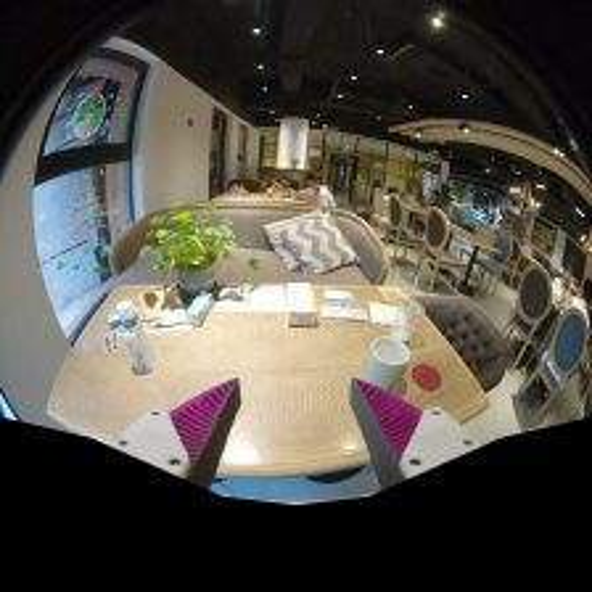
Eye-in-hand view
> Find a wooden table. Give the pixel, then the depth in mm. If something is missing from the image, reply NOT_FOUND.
(278,371), 492mm
